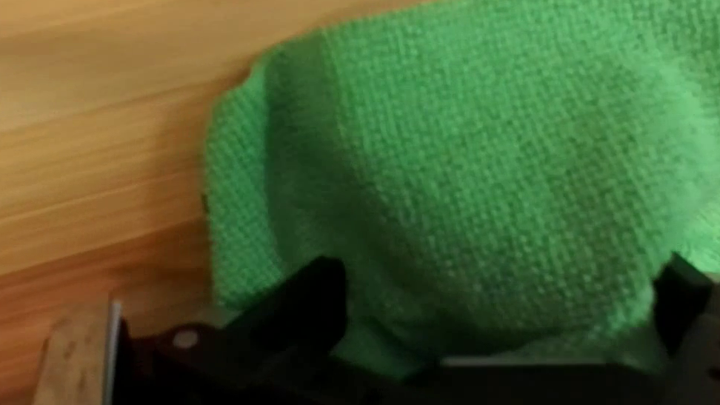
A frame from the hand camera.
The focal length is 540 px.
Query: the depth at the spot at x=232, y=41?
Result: 13.6 cm
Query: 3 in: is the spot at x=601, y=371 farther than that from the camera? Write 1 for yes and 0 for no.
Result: 1
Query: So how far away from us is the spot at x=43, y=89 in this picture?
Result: 13.3 cm
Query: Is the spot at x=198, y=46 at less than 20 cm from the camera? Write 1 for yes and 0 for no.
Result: 1
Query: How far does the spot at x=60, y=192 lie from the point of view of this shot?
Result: 14.1 cm
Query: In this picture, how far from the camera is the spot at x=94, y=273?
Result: 14.9 cm
